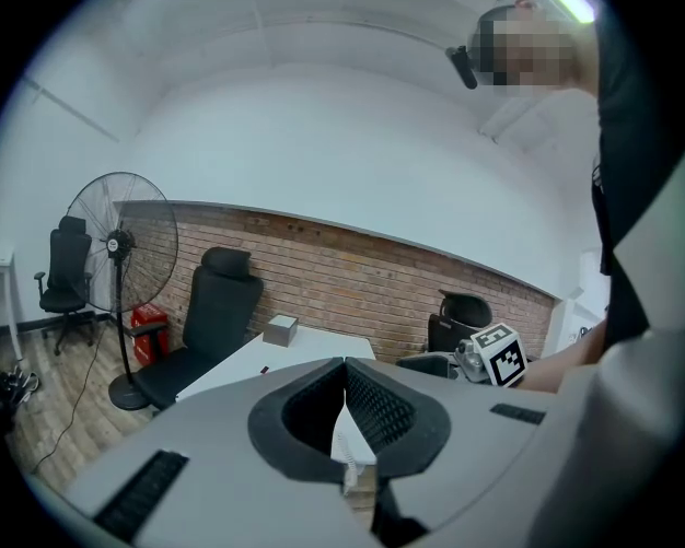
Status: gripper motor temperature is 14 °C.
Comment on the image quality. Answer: The image has strong fisheye distortion with dark corners, and it is a little soft.
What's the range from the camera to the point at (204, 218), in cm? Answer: 102.9 cm
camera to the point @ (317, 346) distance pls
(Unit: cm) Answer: 81.3 cm
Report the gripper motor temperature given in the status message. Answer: The gripper motor temperature is 14 °C.
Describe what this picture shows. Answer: A wide-angle view from a gripper shows a room with a white wall above a brick-patterned section, black office chairs, a standing fan, a white table and a person on the right whose face is pixelated.
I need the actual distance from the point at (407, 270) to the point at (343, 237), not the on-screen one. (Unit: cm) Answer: 50.0 cm
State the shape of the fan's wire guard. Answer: Round
